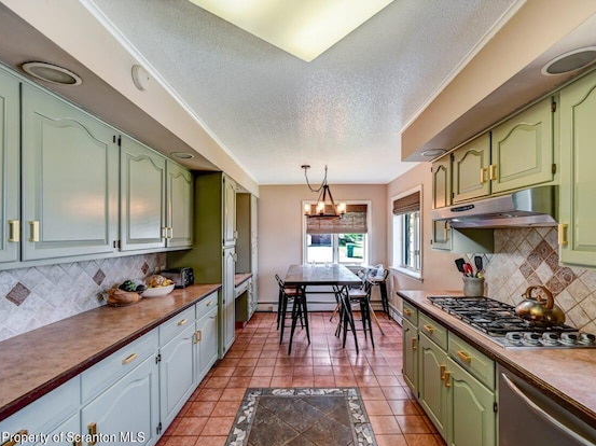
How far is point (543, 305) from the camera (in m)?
1.64
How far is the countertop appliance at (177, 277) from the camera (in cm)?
301.4
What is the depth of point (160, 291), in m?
2.56
